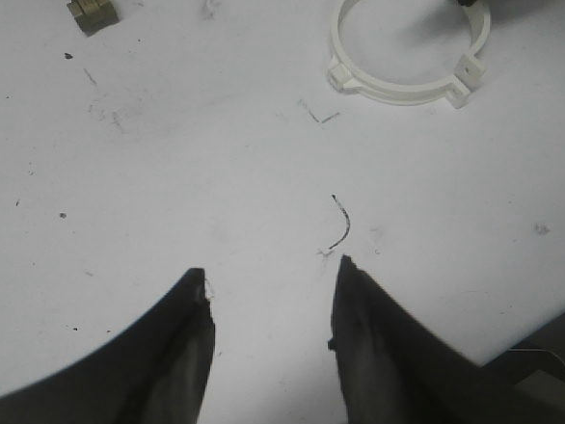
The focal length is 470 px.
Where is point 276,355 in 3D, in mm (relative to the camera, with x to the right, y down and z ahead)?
(-4, 96, 322)

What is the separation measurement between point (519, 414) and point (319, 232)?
0.931ft

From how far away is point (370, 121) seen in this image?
0.38 meters

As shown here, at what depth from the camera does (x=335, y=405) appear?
0.31 m

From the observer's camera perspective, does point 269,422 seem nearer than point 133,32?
Yes

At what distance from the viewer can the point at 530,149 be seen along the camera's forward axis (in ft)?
1.19

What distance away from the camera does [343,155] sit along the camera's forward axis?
0.37 meters

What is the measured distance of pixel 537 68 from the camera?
38.6 centimetres

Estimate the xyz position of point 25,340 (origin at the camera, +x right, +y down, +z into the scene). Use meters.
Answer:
(-0.177, 0.088, 0.329)

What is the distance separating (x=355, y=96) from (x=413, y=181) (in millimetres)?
84

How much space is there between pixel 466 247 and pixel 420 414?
29.1cm

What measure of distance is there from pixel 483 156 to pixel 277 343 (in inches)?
8.19

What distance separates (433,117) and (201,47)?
7.94 inches

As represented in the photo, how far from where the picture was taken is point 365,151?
1.204ft

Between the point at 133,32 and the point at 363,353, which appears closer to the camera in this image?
the point at 363,353

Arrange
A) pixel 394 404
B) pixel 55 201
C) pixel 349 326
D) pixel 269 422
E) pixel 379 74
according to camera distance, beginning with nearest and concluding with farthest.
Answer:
pixel 394 404, pixel 349 326, pixel 269 422, pixel 55 201, pixel 379 74

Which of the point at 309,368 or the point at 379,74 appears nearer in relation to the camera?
the point at 309,368

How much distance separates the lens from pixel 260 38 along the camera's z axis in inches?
15.81

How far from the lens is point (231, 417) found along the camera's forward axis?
1.020ft

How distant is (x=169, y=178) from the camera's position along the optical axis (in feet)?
1.20

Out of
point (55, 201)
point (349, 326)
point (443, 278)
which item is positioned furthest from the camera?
point (55, 201)

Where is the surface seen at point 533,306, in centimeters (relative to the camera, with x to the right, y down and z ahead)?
(17.0, 6.4, 32.8)

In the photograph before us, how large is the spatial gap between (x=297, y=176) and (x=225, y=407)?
0.552 ft
